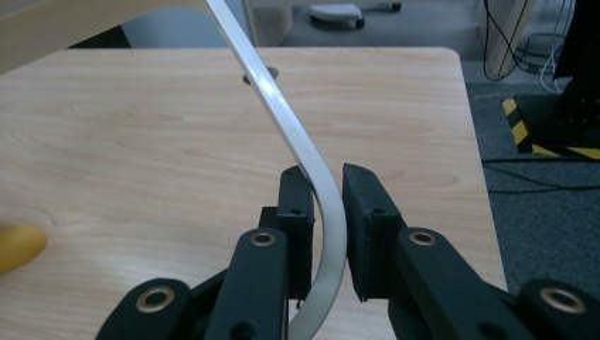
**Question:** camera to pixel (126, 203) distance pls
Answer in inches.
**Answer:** It's 10.9 inches away.

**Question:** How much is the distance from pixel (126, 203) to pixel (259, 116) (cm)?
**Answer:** Roughly 15.9 centimetres in a straight line.

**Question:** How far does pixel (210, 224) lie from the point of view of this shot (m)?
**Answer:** It's 0.248 metres away.

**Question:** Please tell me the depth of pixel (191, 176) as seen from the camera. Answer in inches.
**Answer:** It's 11.4 inches away.

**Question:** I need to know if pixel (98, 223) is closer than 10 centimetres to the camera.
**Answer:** No

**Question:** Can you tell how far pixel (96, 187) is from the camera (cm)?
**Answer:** It's 29.6 centimetres away.

